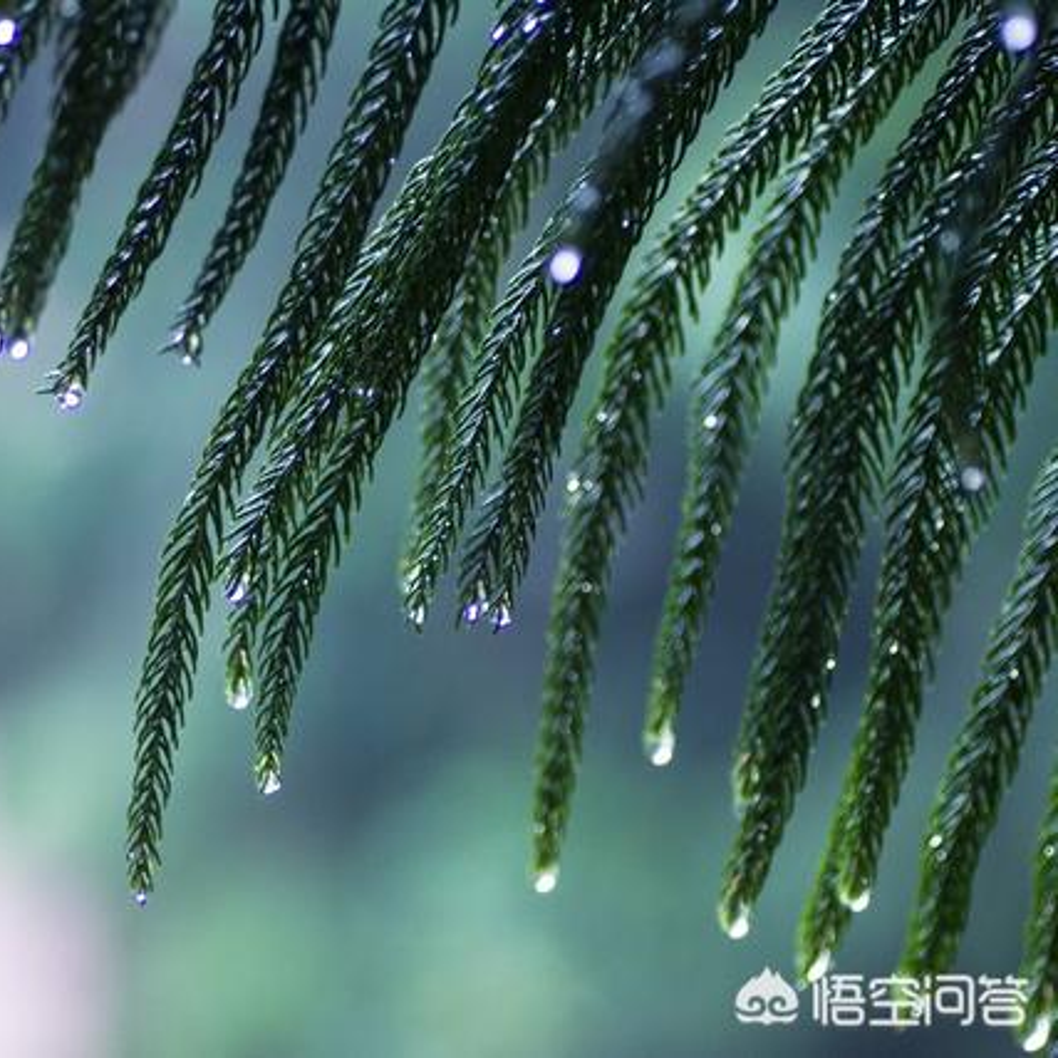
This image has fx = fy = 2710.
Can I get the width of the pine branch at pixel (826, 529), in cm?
Around 1.3 centimeters across.
